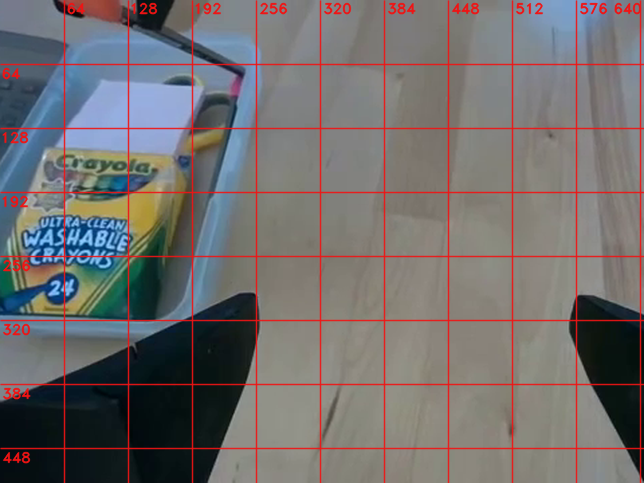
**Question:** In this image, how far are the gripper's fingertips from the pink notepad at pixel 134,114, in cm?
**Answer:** 27.3 cm.

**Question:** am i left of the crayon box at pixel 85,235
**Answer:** Nope.

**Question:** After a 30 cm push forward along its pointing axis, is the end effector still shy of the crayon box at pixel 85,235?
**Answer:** Nope.

